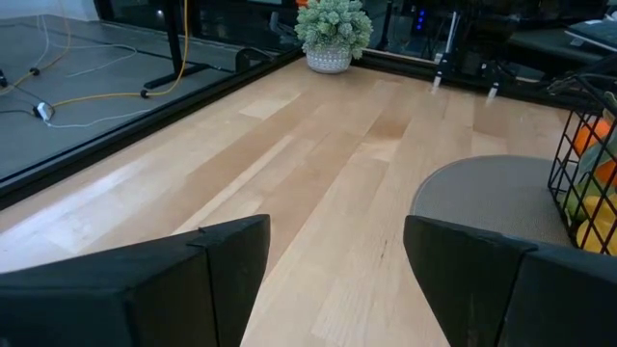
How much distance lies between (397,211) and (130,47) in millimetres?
3627

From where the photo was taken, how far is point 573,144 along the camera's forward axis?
0.300 meters

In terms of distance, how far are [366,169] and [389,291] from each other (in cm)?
16.3

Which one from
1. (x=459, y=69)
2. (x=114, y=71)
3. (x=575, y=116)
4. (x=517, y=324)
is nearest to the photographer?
(x=517, y=324)

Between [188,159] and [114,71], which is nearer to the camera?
[188,159]

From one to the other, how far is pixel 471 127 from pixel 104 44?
12.217ft

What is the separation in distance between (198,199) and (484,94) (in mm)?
568

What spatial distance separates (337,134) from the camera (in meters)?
0.432

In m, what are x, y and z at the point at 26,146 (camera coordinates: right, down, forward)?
(-1.590, -0.172, 1.726)

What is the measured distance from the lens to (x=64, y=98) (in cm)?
222.4

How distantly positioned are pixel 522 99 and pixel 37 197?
2.481 feet

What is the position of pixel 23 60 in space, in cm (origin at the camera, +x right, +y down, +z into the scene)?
(-242.4, -98.3, 260.9)

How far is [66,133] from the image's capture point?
73.62 inches

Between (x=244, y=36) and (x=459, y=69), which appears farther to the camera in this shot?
(x=244, y=36)

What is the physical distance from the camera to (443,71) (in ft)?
2.079

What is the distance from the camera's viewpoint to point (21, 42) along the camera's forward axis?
2.926 m

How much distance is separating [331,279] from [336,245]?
0.035m

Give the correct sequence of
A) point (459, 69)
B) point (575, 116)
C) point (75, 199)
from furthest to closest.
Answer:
point (459, 69)
point (575, 116)
point (75, 199)

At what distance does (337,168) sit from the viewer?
1.196 ft

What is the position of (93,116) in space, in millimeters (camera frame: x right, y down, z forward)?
(-1454, -404, 2061)

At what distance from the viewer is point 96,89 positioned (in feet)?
7.867

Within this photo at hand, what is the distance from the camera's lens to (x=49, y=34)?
10.509 ft

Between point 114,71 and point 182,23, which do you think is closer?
point 114,71
